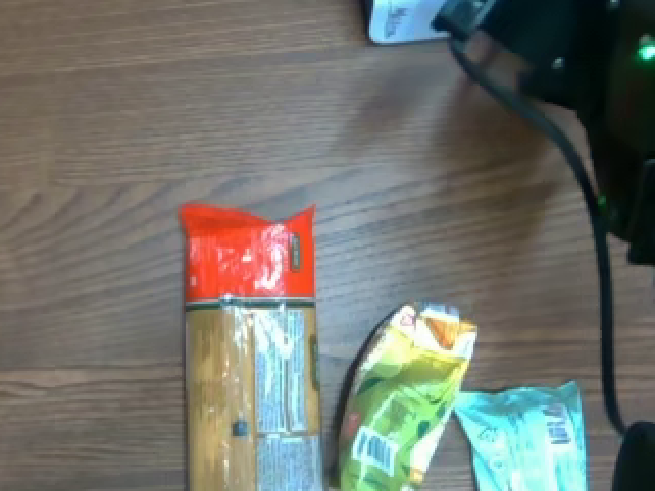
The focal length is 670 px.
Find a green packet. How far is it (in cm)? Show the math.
Location: (417, 355)
Edge pixels: (350, 393), (443, 429)
Apparent size = √((443 − 350)² + (429 − 393)²) = 100 px
Actual size ≈ 5.9 cm
Distance = focal length × actual size / apparent size = 670 × 5.9 / 100 = 39.5 cm
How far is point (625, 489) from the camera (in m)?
0.084
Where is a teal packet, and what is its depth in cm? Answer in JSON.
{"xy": [521, 420], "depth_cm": 41.7}
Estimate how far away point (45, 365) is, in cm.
44.5
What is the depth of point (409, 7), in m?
0.445
